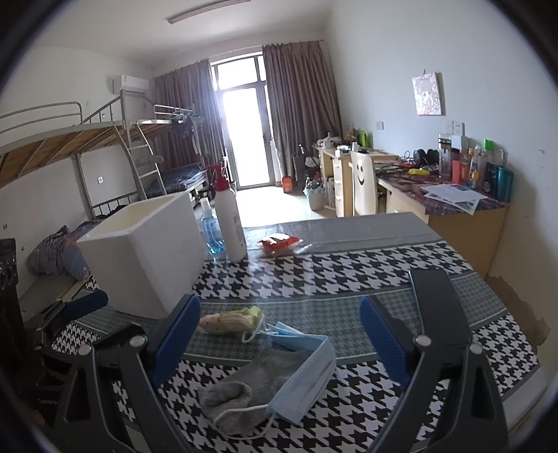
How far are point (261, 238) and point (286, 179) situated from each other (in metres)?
3.010

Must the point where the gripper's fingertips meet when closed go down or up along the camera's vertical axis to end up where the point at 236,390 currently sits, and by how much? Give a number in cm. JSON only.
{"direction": "down", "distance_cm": 10.6}

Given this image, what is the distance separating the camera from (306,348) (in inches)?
8.13

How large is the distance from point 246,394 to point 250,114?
13.097 feet

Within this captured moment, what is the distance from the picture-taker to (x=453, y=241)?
554 millimetres

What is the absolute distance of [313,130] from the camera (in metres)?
3.299

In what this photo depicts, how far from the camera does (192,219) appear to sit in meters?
0.374

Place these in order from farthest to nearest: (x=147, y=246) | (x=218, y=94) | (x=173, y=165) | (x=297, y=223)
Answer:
(x=173, y=165), (x=218, y=94), (x=297, y=223), (x=147, y=246)

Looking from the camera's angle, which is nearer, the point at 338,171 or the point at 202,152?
the point at 338,171

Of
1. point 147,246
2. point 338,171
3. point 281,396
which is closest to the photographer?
point 281,396

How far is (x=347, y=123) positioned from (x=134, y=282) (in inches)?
133.00

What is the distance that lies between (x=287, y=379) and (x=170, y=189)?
317.1 centimetres

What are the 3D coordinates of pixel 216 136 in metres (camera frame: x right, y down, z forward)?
(-1.102, -1.779, 3.330)

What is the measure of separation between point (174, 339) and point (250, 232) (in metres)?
0.465

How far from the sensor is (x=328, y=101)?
3.028 meters

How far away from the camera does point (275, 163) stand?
3721 millimetres

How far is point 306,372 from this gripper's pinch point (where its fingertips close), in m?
0.104

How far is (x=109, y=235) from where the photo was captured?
0.220m

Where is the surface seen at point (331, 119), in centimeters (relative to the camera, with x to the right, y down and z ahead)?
(88.0, -201.4, 316.5)

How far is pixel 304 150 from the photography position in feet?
10.032

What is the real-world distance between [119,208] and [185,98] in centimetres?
255.2

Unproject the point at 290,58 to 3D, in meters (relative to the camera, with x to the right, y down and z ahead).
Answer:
(0.192, -3.057, 2.684)

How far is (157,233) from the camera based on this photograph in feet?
0.889

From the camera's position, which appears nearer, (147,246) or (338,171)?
(147,246)

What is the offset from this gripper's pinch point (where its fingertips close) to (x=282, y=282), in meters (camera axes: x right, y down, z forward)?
(0.004, 0.038, 0.224)

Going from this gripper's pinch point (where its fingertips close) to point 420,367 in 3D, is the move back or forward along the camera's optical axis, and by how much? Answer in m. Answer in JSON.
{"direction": "back", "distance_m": 0.078}

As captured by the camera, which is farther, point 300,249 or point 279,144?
point 279,144
